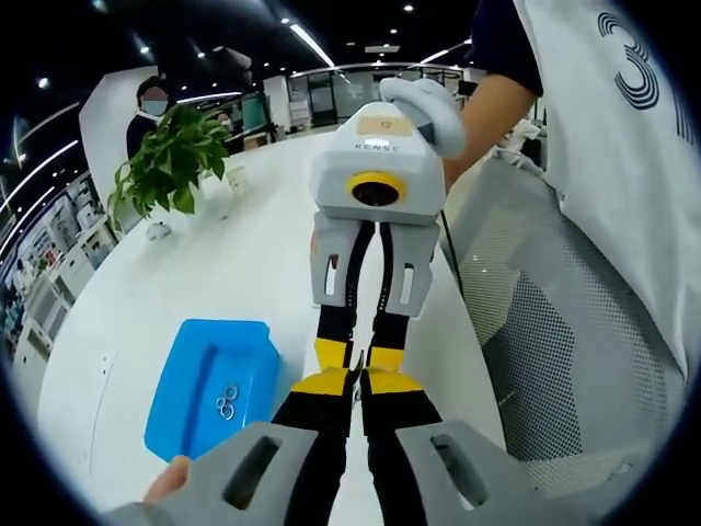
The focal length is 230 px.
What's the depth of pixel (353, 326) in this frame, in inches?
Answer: 5.8
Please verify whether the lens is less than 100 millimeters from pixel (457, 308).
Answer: nope
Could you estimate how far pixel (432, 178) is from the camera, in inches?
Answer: 3.9
